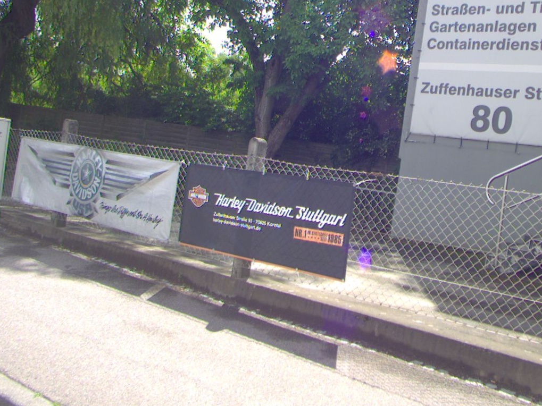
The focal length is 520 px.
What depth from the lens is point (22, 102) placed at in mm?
23030

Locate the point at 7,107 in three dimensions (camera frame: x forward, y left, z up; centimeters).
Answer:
(2135, 971, 349)

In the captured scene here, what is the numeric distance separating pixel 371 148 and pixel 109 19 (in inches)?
345

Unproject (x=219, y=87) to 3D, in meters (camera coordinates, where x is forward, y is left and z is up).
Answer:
(21.90, 2.05, 4.56)

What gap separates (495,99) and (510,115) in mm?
385

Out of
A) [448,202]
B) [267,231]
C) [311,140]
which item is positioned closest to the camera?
[267,231]

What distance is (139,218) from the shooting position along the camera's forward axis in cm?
589

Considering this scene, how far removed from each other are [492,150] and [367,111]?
8.97m

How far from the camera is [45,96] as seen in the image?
23.1 m

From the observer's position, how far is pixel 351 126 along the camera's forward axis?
1662 cm

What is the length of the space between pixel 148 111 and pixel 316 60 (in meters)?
9.53

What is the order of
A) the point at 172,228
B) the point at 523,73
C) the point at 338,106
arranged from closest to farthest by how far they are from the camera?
1. the point at 172,228
2. the point at 523,73
3. the point at 338,106

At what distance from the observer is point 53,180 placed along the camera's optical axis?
695cm

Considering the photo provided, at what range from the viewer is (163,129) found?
63.8ft

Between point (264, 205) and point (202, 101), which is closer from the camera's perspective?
point (264, 205)

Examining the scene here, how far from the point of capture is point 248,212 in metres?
4.98

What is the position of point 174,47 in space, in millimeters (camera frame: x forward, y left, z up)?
(22672, 3952, 6342)

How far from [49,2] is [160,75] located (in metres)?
8.97

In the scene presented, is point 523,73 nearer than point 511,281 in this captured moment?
No

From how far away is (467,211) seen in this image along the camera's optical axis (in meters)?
8.81

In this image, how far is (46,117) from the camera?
21342mm

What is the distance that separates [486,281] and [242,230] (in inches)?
136

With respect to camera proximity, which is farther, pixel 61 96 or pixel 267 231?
pixel 61 96
